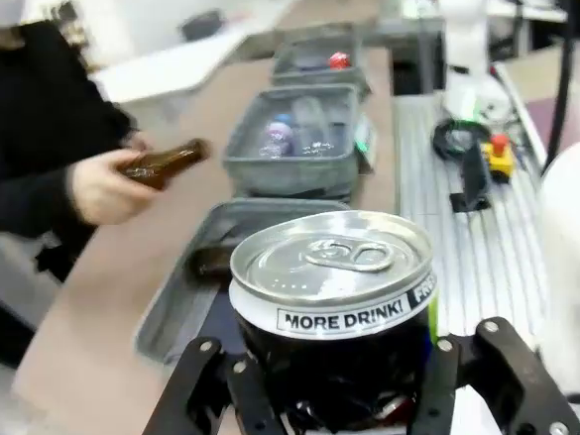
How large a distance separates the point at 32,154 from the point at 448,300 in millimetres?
875

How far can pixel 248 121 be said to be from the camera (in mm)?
712

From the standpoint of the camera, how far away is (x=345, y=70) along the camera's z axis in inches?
30.04

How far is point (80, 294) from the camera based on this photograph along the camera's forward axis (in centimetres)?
56.3

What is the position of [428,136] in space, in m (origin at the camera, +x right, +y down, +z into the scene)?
(0.372, -0.217, 0.898)

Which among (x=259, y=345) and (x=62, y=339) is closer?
(x=259, y=345)

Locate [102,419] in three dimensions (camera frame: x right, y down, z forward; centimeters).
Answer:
(-25.6, 27.7, 38.9)

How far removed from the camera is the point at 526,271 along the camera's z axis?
56.2 centimetres

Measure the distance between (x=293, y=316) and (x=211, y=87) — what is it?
1.100 m

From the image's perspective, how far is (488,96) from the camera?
838mm

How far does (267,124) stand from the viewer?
30.49 inches

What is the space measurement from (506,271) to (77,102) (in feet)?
3.244

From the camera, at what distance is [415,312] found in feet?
0.300

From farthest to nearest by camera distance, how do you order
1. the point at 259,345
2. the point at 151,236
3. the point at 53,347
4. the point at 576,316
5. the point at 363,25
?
1. the point at 363,25
2. the point at 151,236
3. the point at 53,347
4. the point at 576,316
5. the point at 259,345

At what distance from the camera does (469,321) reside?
0.532 meters

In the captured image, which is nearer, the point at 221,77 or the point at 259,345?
the point at 259,345

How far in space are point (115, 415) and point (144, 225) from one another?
0.369 m

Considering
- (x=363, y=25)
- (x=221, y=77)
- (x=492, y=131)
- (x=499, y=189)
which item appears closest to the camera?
(x=499, y=189)

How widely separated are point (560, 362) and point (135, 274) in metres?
0.612

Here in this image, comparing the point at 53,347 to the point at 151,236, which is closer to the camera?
the point at 53,347

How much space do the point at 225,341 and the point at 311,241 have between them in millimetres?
372

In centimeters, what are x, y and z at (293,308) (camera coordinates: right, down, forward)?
(0.1, 2.4, 9.2)

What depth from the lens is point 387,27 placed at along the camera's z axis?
1.756 m
